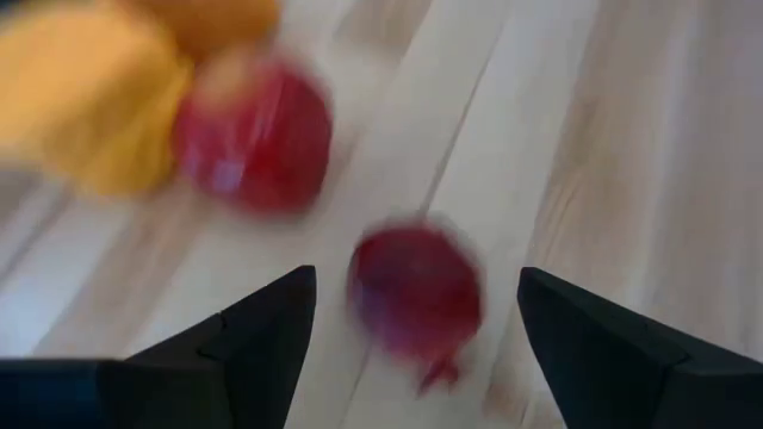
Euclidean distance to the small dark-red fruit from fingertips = 7 millimetres
